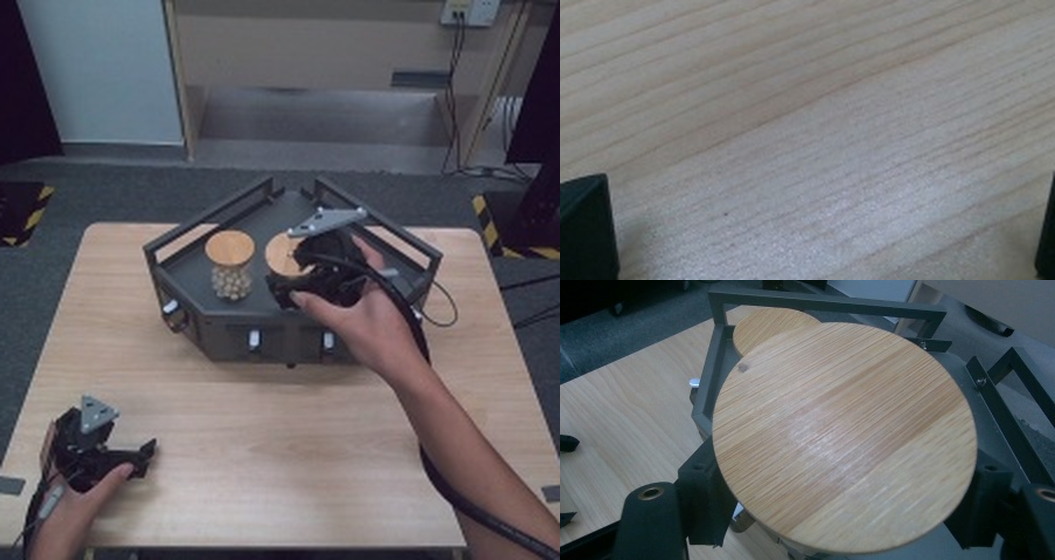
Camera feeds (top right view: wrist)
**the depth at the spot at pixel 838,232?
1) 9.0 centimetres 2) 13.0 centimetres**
1) 9.0 centimetres

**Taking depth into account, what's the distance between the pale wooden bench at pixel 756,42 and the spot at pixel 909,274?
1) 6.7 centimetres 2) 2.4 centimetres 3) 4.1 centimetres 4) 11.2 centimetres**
1) 6.7 centimetres

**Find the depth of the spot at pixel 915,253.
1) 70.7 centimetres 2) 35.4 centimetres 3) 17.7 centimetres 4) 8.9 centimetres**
4) 8.9 centimetres

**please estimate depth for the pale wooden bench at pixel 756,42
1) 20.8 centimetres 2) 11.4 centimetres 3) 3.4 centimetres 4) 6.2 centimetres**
2) 11.4 centimetres

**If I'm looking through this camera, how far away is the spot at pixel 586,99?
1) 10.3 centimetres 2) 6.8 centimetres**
1) 10.3 centimetres

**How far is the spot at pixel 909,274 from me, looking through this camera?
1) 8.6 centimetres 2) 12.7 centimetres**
1) 8.6 centimetres

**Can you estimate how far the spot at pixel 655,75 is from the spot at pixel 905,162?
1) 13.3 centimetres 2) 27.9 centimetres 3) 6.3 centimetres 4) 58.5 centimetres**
3) 6.3 centimetres

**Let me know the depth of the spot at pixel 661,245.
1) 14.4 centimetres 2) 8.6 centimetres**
2) 8.6 centimetres

